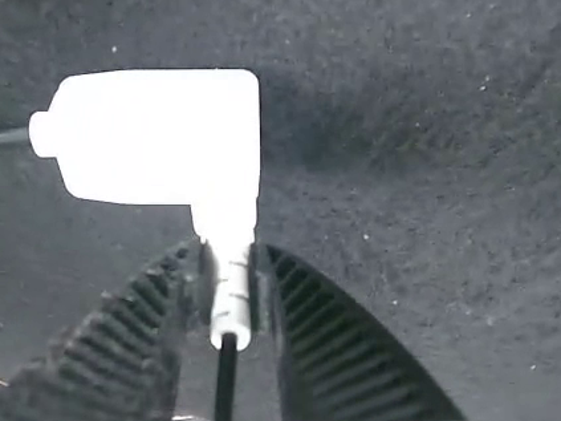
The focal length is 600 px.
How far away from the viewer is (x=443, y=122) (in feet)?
0.499

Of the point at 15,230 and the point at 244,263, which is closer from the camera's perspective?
the point at 244,263

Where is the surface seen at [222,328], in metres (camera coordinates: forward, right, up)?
(0.126, -0.012, -0.024)

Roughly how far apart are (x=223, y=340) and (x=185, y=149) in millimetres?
41

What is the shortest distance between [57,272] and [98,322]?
0.343ft

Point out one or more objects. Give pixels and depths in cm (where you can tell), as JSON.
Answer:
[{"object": "plug", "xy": [159, 137], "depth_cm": 13.1}, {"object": "black cable", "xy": [223, 399]}]

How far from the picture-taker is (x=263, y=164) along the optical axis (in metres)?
0.164

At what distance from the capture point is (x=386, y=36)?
5.40 inches

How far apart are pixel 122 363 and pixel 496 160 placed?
0.110 m

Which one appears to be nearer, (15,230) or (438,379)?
(15,230)

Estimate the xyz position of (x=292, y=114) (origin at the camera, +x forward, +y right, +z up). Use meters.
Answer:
(0.153, 0.003, 0.024)

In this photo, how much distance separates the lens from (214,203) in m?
0.134

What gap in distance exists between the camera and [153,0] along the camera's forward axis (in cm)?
13.4

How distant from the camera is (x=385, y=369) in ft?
0.314

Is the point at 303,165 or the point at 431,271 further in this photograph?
the point at 431,271

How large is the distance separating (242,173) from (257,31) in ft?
0.112

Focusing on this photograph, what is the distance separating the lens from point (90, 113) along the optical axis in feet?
0.436

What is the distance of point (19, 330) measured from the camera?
0.725 ft
